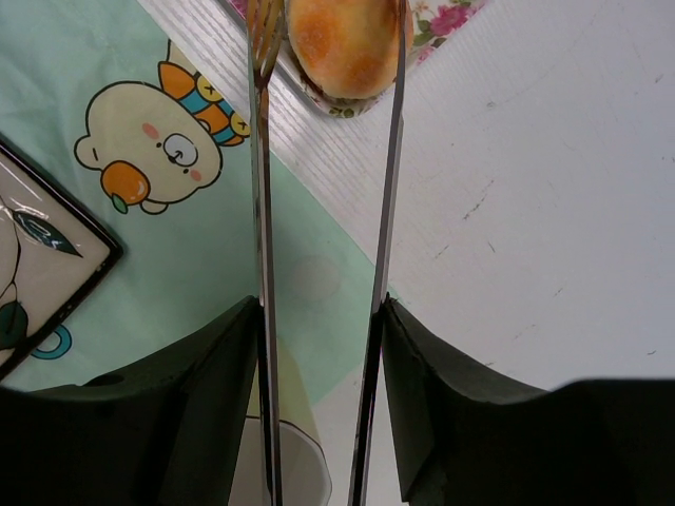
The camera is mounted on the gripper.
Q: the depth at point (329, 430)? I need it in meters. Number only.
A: 0.309
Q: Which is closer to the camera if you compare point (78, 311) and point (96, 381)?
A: point (96, 381)
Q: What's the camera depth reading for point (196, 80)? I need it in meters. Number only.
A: 0.223
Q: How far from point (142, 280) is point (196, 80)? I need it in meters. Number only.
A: 0.119
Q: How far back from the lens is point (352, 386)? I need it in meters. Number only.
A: 0.302
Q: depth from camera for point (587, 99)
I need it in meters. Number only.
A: 0.280
